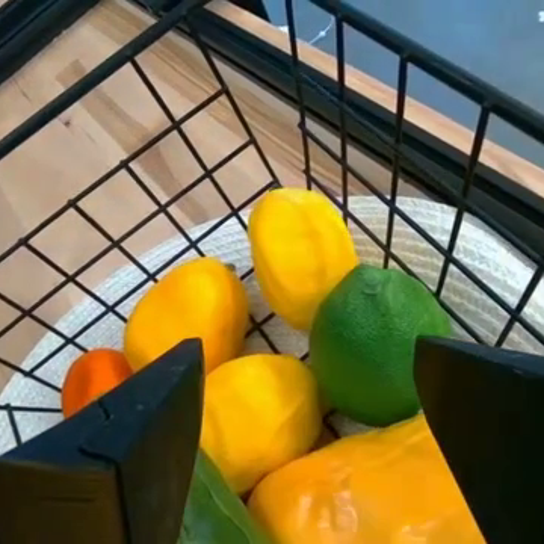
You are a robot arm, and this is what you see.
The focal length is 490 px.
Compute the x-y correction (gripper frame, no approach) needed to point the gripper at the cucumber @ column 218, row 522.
Shift 2.5 cm left and 6.1 cm down.
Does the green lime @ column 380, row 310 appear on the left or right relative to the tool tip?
My answer: right.
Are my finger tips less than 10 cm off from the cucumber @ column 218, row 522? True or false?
true
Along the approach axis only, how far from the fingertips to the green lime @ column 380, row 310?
5.5 cm or so.
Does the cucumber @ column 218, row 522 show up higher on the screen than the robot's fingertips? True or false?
False.
